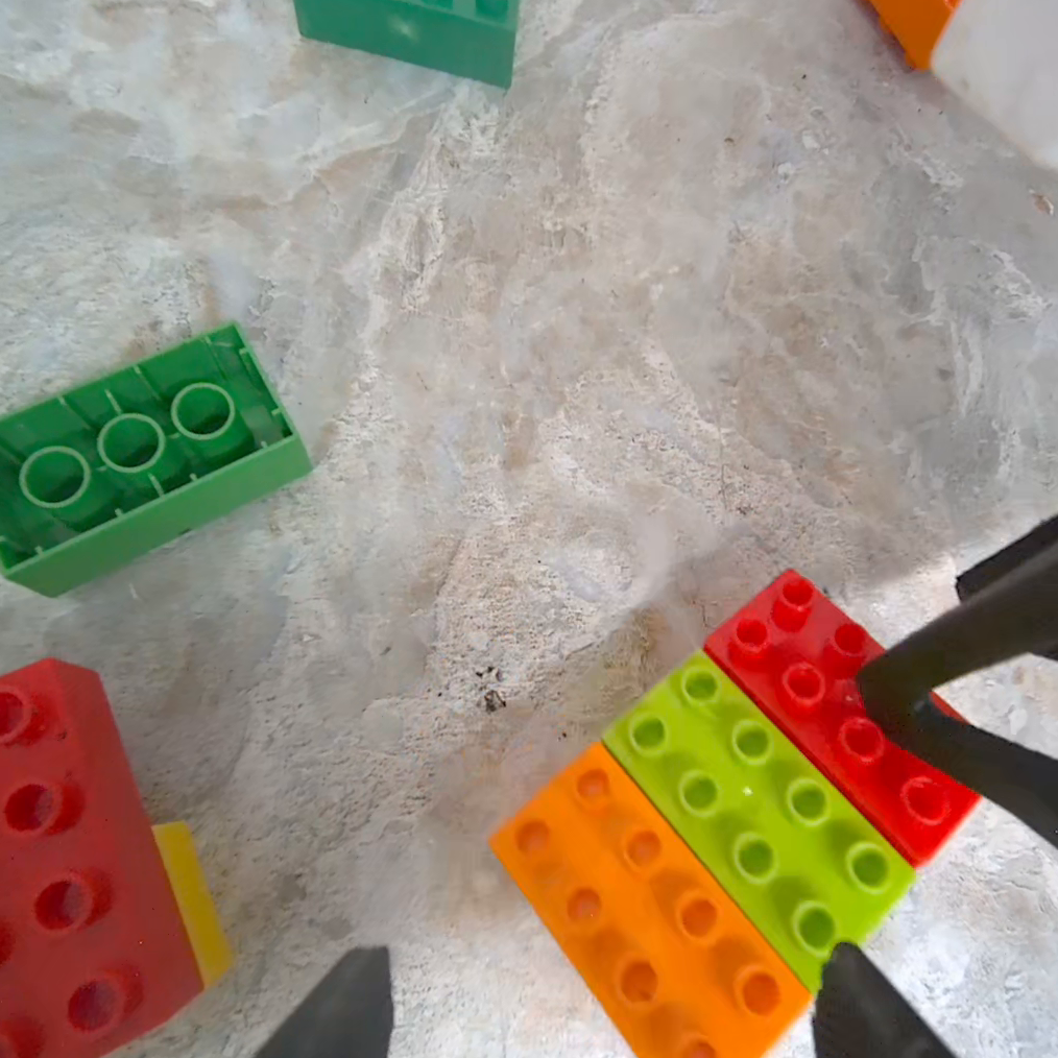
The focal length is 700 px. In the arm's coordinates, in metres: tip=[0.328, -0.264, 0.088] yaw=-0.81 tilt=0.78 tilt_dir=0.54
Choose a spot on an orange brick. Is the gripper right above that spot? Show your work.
Orange brick: at (698, 991)
Going straight down, the gripper lands at: (558, 915)
Offset right in the picture ≈ 0.025 m
Offset up in the picture ≈ -0.011 m
Picture right, in the arm's axes = (cos(yaw), sin(yaw)) = (cos(-0.81), sin(-0.81)) = (0.689, -0.724)
Picture up, in the arm's axes = (-sin(yaw), cos(yaw)) = (0.724, 0.689)
Move = offset right · picture right + offset up · picture up = 0.025 · (0.689, -0.724) + (-0.011) · (0.724, 0.689) = (0.009, -0.026) m
Goal = tip + move = (0.328, -0.264) + (0.009, -0.026) = (0.337, -0.290) m
Distance to move = √(0.009² + (-0.026)²) = 0.028 m
Lined up (within 0.02 m)? 0.028 ≥ 0.02, so no
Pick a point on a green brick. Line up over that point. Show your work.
Green brick: at (802, 861)
Going straight down, the gripper lands at: (558, 915)
Offset right in the picture ≈ 0.048 m
Offset up in the picture ≈ 0.010 m
Picture right, in the arm's axes = (cos(yaw), sin(yaw)) = (cos(-0.81), sin(-0.81)) = (0.689, -0.724)
Picture up, in the arm's axes = (-sin(yaw), cos(yaw)) = (0.724, 0.689)
Move = offset right · picture right + offset up · picture up = 0.048 · (0.689, -0.724) + 0.010 · (0.724, 0.689) = (0.040, -0.028) m
Goal = tip + move = (0.328, -0.264) + (0.040, -0.028) = (0.368, -0.292) m
Distance to move = √(0.040² + (-0.028)²) = 0.049 m
Already lined up (within 0.02 m)? 0.049 ≥ 0.02, so no
